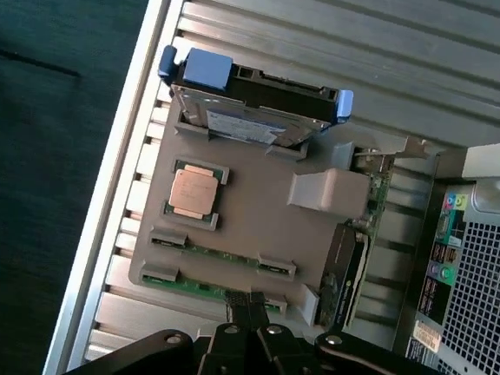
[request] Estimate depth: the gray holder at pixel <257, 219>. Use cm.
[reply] 35.2
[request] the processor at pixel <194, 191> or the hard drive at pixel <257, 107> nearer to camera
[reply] hard drive
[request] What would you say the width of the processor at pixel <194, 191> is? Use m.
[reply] 0.044
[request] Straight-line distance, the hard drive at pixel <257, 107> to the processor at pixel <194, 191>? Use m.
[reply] 0.152
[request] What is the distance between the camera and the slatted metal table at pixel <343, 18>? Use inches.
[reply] 14.7
